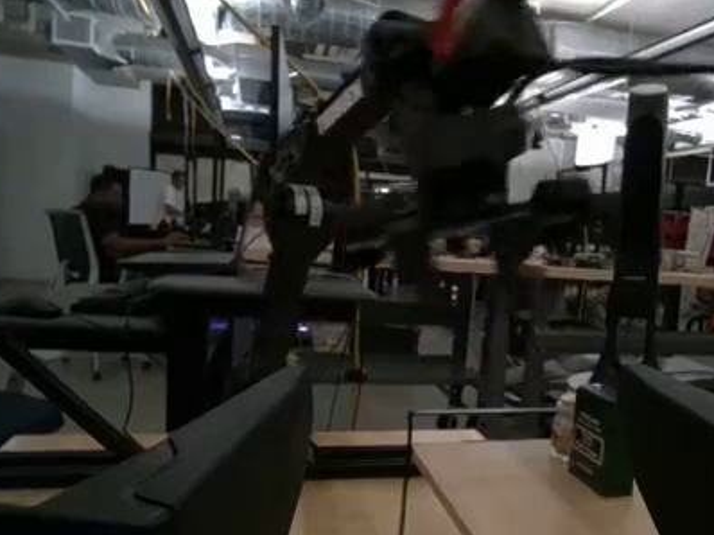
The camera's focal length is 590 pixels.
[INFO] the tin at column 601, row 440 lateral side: right
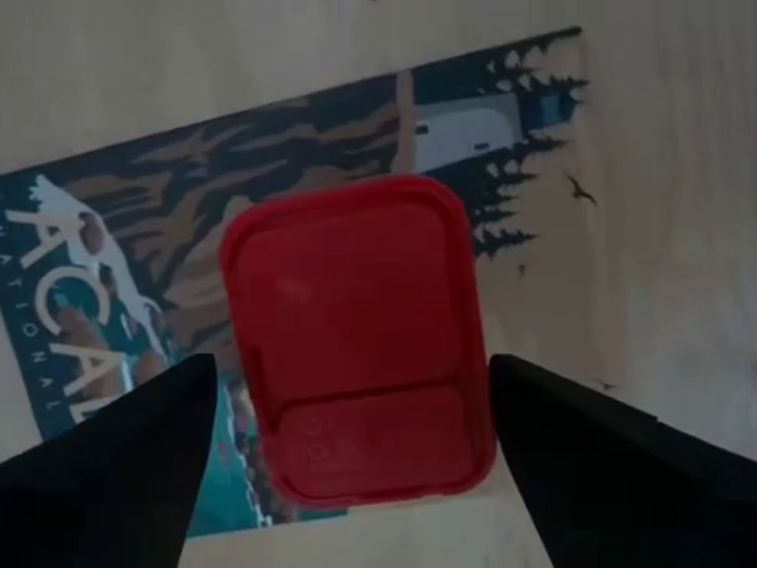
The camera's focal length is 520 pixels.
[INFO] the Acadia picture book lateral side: left
